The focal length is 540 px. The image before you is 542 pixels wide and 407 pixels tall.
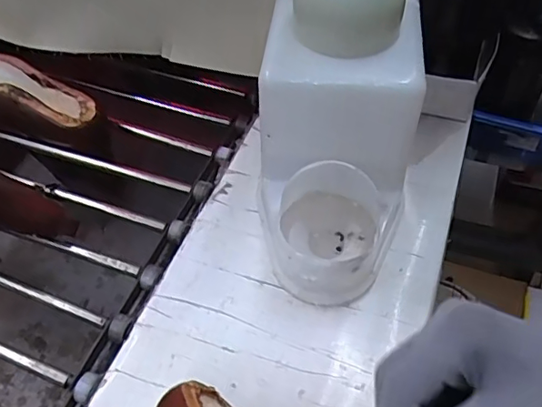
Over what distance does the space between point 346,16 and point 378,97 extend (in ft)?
0.221

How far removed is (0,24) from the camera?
2.031 ft

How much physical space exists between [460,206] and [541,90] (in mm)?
668

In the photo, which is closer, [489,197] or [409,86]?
[409,86]

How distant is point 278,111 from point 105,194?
0.378 metres

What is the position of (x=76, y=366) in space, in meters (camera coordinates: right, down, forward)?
(-0.231, 0.194, 0.641)

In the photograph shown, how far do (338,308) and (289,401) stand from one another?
0.090m

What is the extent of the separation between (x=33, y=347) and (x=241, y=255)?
1.085ft

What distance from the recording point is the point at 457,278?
1091 millimetres

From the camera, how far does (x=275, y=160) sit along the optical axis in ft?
1.585

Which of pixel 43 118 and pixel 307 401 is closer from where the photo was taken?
pixel 307 401

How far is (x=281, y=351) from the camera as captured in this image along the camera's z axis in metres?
0.443

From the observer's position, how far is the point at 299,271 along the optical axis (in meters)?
0.444

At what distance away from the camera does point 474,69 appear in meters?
0.638

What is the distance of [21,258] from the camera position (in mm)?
745

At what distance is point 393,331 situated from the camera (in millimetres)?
449

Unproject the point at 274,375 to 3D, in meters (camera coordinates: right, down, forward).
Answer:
(0.003, 0.137, 0.430)

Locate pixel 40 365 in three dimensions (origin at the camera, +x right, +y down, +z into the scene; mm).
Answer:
(-203, 143, 475)

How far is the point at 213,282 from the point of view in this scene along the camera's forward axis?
485 mm

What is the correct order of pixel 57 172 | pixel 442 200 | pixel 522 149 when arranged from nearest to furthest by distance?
pixel 442 200
pixel 57 172
pixel 522 149

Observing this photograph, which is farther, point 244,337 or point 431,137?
point 431,137

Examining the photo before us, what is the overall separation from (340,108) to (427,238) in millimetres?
160

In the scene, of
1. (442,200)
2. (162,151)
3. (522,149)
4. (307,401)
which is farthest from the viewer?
(522,149)
